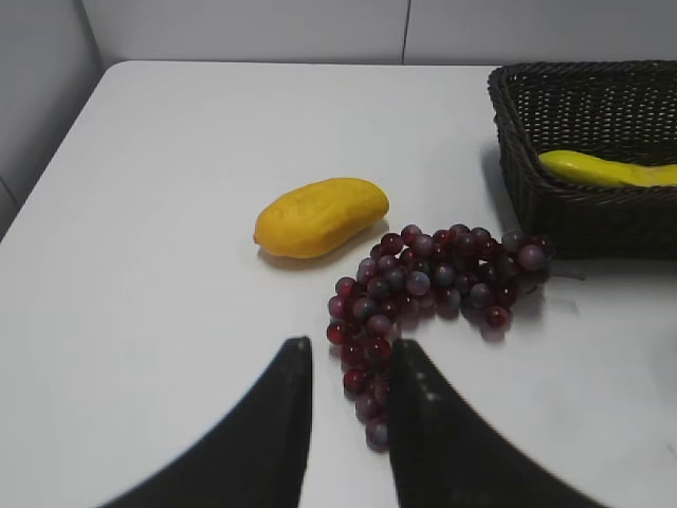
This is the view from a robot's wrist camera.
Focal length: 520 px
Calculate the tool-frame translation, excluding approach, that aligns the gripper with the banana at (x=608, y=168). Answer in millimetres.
240 mm to the right, then 37 mm down
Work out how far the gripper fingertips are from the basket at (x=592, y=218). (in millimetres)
349 mm
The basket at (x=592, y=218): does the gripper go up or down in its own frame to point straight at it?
down
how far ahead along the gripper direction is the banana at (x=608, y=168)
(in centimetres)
36.8 cm
